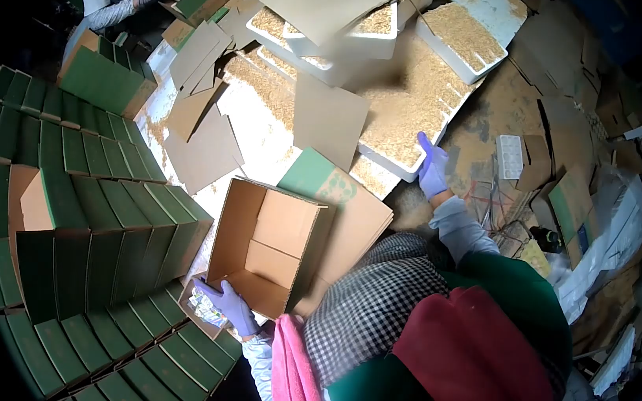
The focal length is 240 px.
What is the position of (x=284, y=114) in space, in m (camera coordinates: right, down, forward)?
(-0.113, -0.253, 0.682)

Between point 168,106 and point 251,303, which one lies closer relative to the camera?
point 251,303

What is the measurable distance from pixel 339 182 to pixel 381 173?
130 mm

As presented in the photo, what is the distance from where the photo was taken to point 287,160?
2.249 feet

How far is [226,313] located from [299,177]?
1.238 feet

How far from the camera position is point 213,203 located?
0.722 meters

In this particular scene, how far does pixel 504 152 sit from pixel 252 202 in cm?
155.9

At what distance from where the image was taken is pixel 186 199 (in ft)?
2.286

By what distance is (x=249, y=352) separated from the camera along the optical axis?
37.9cm

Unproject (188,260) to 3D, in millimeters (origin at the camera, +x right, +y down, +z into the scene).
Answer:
(-437, 199, 691)

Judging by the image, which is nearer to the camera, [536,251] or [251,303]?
[251,303]

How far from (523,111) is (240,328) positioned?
6.889ft

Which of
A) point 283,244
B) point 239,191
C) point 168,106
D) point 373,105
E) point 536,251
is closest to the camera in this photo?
point 239,191

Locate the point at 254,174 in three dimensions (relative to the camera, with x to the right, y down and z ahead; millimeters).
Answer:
(-200, -75, 699)

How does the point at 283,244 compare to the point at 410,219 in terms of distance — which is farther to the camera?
the point at 410,219

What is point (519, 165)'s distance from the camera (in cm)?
121.4

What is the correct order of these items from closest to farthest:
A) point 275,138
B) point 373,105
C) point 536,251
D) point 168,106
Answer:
point 373,105 < point 275,138 < point 168,106 < point 536,251

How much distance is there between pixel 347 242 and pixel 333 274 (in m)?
0.094

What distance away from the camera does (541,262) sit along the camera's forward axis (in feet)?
2.998

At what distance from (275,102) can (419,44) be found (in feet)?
1.555

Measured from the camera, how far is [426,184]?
1.545 feet

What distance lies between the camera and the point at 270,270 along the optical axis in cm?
62.2

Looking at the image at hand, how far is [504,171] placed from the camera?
123.4 centimetres
